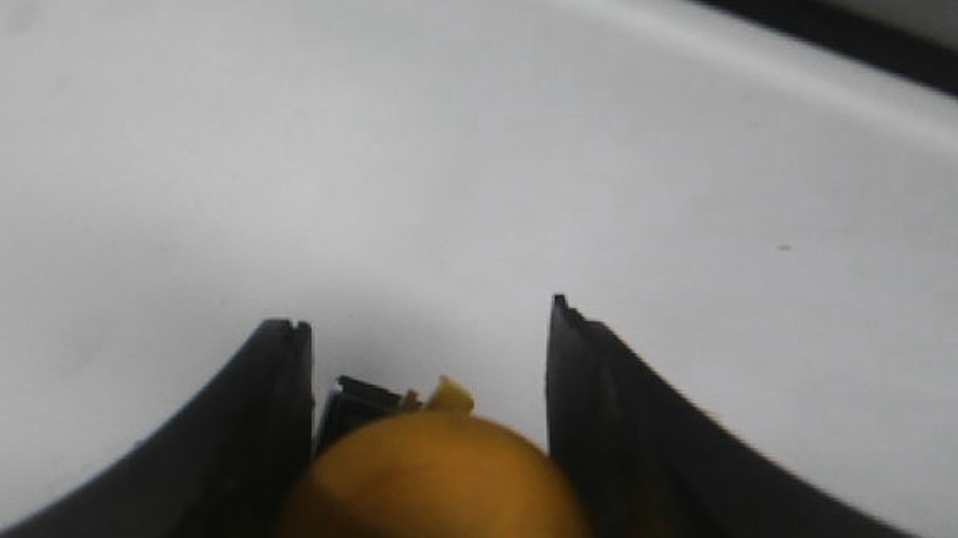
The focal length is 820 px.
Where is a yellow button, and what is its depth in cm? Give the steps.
Pixel: (434, 515)
Edge pixels: (279, 518), (587, 518)
Apparent size = 587 - 279 = 308 px
True size ~ 3.7 cm
Depth = focal length * true size / apparent size = 820 * 3.7 / 308 = 9.9 cm
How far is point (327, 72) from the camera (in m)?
0.231
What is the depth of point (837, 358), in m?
0.228
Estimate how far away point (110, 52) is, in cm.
22.6
